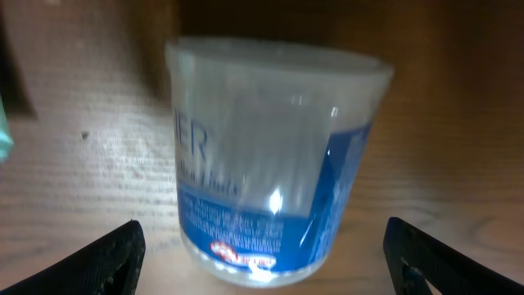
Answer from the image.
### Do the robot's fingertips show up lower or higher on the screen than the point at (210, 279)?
The robot's fingertips are higher in the frame.

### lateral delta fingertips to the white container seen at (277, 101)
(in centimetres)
Should be 0.6 centimetres to the right.

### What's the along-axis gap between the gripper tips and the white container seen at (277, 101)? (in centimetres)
About 1.3 centimetres.

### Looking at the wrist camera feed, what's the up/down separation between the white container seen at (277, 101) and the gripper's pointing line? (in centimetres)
About 4.8 centimetres up.

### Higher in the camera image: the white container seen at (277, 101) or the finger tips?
The white container seen at (277, 101) is higher in the camera image.

